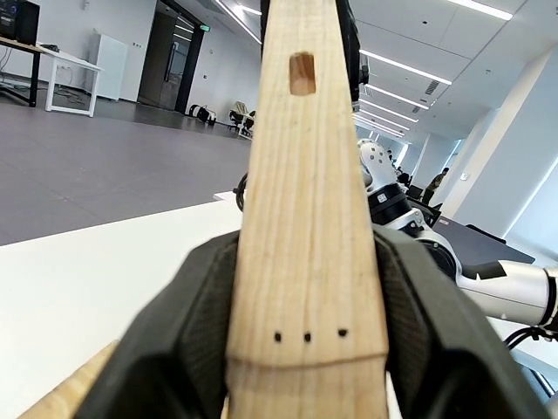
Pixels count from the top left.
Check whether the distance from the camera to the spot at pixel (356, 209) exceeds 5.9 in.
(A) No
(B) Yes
(A) No
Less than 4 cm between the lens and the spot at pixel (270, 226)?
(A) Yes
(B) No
(B) No
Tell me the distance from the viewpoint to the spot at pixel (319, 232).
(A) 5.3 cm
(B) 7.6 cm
(B) 7.6 cm
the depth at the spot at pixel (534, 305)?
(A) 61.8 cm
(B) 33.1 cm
(B) 33.1 cm
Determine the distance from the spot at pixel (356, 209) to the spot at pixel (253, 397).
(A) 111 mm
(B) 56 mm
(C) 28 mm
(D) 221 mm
(B) 56 mm
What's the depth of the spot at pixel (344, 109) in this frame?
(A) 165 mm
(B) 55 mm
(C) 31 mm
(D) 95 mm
(D) 95 mm
